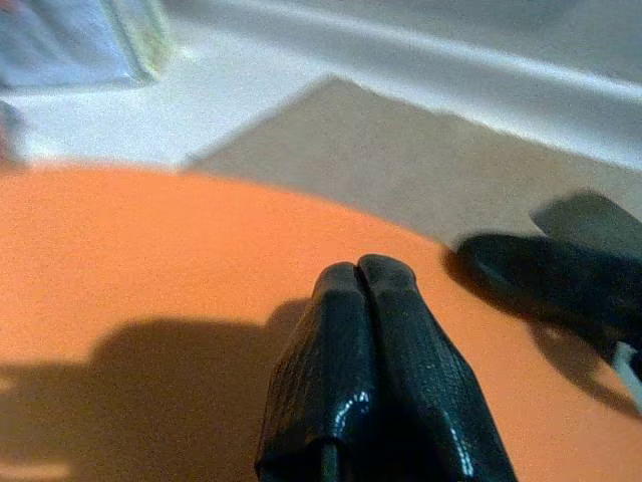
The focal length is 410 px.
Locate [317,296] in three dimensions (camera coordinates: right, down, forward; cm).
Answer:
(-0.1, 1.1, 7.9)

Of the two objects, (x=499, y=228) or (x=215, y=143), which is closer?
(x=499, y=228)

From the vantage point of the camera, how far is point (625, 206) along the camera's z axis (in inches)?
8.43

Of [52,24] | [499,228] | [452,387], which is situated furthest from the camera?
[52,24]

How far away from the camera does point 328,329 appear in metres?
0.067

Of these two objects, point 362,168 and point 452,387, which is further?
point 362,168

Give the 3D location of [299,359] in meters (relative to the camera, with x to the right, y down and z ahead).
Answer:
(-0.004, 0.019, 0.066)

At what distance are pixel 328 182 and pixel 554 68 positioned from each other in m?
0.152

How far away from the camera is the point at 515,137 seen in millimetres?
256

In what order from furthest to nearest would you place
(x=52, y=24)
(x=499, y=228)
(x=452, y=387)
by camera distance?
(x=52, y=24) → (x=499, y=228) → (x=452, y=387)

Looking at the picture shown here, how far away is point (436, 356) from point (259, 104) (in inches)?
10.62

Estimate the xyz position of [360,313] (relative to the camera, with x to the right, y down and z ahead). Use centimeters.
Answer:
(0.6, 1.3, 7.1)

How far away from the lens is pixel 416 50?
277 mm

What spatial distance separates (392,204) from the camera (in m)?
0.222

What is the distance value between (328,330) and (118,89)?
0.312m

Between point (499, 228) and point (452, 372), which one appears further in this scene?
point (499, 228)

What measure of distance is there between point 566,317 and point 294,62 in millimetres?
278

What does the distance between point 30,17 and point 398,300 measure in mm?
312

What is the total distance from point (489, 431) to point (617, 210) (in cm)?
20.7

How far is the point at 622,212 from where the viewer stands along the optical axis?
8.33 inches

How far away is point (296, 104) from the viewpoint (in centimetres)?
29.1

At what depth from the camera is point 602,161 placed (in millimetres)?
237

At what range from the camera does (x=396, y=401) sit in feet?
0.193
